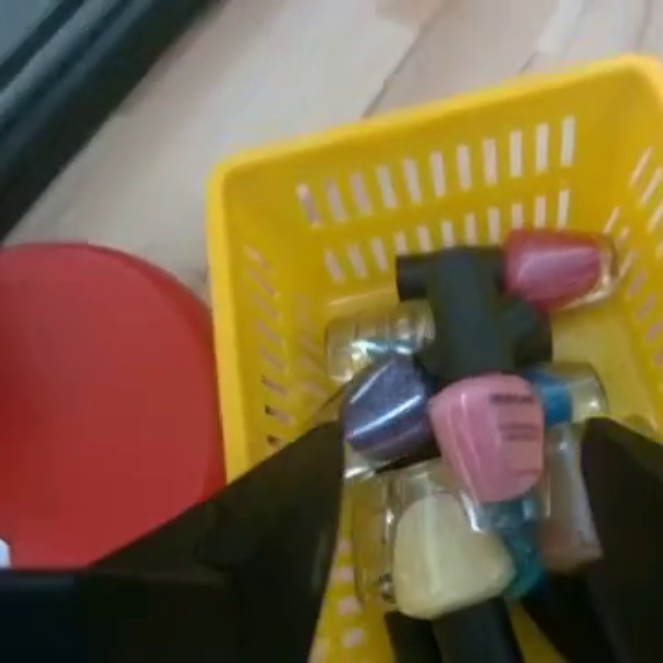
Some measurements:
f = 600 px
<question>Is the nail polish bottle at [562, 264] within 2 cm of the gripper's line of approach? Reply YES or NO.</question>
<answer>NO.</answer>
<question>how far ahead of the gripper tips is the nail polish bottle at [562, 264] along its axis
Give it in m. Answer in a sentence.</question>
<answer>The axial distance from the jaws to the nail polish bottle at [562, 264] is 0.067 m.</answer>
